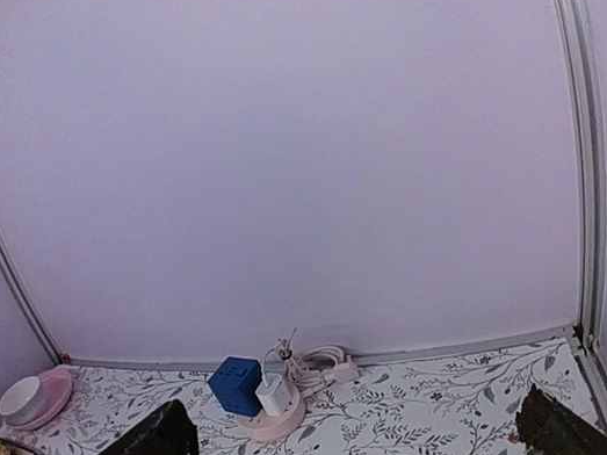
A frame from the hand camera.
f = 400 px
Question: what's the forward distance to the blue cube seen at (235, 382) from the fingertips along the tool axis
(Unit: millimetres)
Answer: ~283 millimetres

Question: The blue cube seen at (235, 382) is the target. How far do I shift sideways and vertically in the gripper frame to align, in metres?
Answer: Left by 0.153 metres / down by 0.308 metres

